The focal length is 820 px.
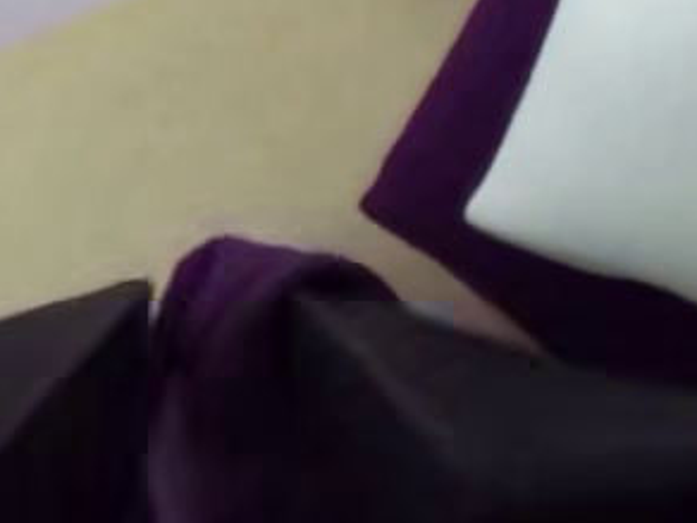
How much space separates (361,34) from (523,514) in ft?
0.64

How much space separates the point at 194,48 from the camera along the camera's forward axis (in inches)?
9.47

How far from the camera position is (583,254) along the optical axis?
0.254ft

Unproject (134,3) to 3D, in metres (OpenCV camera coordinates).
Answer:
(-0.070, -0.084, 0.253)

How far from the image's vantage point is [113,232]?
0.23 m

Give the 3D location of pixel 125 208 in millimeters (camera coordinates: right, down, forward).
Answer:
(-66, -15, 236)

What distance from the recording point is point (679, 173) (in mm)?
70

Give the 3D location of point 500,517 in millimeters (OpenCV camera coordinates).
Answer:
(8, 14, 42)

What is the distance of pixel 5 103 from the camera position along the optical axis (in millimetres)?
264

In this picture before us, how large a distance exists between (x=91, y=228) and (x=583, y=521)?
21.7 cm

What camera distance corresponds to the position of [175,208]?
23.0cm

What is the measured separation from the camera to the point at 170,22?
0.805 feet

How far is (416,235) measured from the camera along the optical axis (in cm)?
10.4

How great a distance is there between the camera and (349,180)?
21.4 cm
